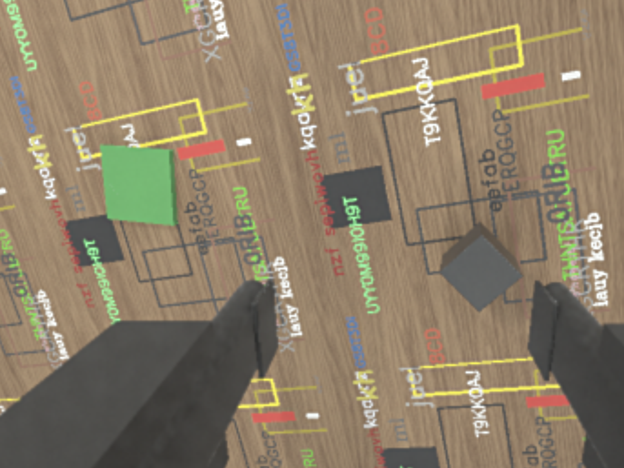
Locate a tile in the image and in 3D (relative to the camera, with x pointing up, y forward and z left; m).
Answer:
(139, 184), at (0.037, 0.325, 0.116)

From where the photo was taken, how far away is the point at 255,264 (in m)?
0.314

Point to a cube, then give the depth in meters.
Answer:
[479,266], 0.223 meters

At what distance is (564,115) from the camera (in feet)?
0.701

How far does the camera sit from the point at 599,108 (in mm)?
206

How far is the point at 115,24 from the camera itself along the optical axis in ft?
0.995

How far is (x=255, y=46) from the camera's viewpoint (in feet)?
0.891

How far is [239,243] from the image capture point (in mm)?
314
